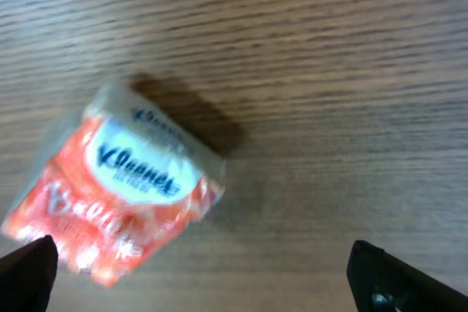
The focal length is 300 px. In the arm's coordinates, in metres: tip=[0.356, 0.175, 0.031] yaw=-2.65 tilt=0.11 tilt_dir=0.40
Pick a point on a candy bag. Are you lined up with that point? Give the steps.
Candy bag: pixel (126, 176)
Spot straight below the gripper: (206, 224)
Error right in the image ≈ -0.026 m
Error up in the image ≈ 0.020 m
Image right, in the arm's axes = (cos(yaw), sin(yaw)) = (cos(-2.65), sin(-2.65)) = (-0.882, -0.472)
Image up, in the arm's axes = (-sin(yaw), cos(yaw)) = (0.472, -0.882)
Move = error right × image right + error up × image up = -0.026 × (-0.882, -0.472) + 0.020 × (0.472, -0.882) = (0.032, -0.005) m
Target = tip + move = (0.356, 0.175) + (0.032, -0.005) = (0.388, 0.170) m
Length of the move = √(0.032² + (-0.005)²) = 0.032 m
Lined up (within 0.02 m)? 0.032 ≥ 0.02, so no
